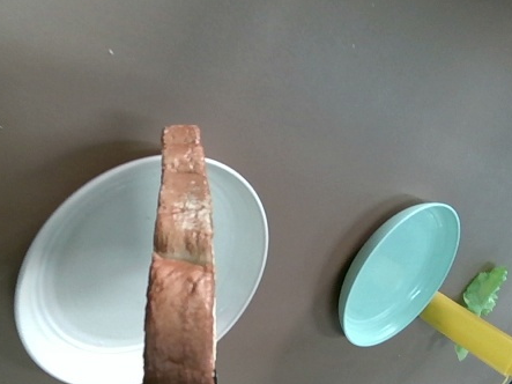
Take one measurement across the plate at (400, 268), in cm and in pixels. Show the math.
Real size: about 19.2 cm
Opposite edges: (348, 337), (447, 205)
Size in the image = sqrt((447 - 348)^2 + (337 - 205)^2) = 165 px
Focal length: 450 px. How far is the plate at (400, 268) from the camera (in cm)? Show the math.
Distance = focal length * real size / size in the image = 450 * 19.2 / 165 = 52.4 cm
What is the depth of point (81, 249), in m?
0.307
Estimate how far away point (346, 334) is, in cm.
52.2
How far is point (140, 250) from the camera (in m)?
0.335
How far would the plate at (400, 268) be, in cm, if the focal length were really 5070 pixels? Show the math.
Distance = focal length * real size / size in the image = 5070 * 19.2 / 165 = 590.0 cm
